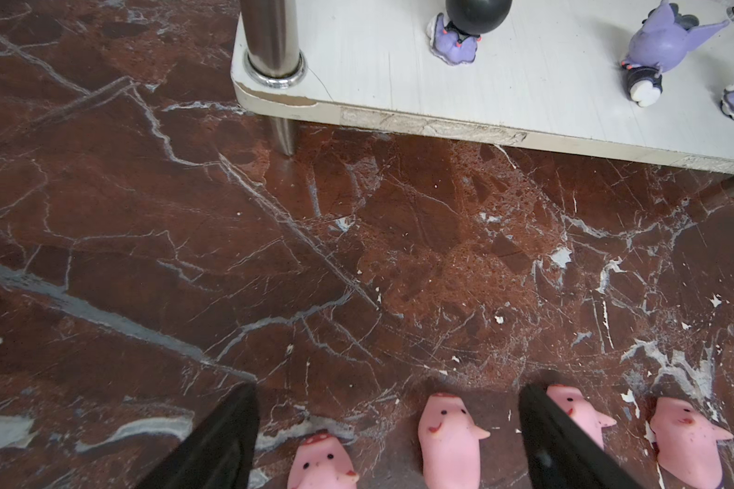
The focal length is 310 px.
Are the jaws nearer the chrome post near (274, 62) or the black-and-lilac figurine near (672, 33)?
chrome post

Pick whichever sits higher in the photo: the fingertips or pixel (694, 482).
the fingertips

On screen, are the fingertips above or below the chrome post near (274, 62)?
below

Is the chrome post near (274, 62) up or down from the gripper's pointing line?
up

